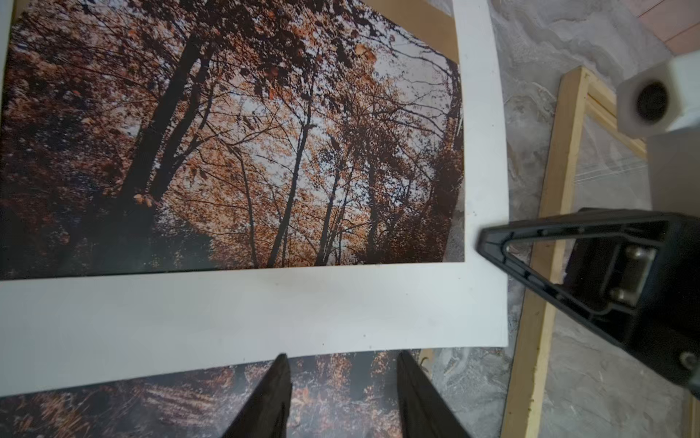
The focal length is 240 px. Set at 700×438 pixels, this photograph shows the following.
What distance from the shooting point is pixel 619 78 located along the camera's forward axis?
12.74 inches

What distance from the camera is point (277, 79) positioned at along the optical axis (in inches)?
6.77

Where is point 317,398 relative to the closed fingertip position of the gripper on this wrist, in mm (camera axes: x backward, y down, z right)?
(-71, 57, -17)

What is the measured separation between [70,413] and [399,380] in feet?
0.561

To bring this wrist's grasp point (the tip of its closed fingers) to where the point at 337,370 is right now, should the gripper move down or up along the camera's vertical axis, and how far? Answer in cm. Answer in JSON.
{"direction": "down", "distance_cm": 4.3}

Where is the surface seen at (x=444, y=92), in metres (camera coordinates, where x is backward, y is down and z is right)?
(-0.215, -0.109, 0.088)

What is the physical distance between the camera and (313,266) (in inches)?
6.69

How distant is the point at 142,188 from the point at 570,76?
414 millimetres

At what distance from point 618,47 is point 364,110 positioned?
40.0cm

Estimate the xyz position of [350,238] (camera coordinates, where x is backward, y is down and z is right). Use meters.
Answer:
(-0.180, 0.009, 0.004)

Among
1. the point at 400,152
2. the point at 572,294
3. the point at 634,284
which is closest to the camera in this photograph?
the point at 634,284

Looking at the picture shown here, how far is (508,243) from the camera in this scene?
144 mm

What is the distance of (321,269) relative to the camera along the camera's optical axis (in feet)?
0.546

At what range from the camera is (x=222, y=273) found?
0.495ft

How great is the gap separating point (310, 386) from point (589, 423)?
0.308 metres

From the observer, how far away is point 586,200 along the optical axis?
0.283 meters

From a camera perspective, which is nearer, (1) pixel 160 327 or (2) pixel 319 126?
(1) pixel 160 327

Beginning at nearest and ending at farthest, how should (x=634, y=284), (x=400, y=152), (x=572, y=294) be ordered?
(x=634, y=284), (x=572, y=294), (x=400, y=152)

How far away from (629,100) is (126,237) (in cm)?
29.4

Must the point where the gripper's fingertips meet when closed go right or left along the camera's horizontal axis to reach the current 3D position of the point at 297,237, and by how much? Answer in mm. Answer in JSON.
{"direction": "left", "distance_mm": 31}

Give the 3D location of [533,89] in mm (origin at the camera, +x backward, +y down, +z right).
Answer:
(-266, -138, 206)

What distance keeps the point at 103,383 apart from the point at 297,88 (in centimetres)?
20.1

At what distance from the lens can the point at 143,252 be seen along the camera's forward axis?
140mm

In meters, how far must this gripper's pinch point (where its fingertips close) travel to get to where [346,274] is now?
0.076

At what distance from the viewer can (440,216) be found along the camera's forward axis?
0.207 metres

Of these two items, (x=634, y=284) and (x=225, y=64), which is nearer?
(x=634, y=284)

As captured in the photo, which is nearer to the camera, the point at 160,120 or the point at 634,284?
the point at 634,284
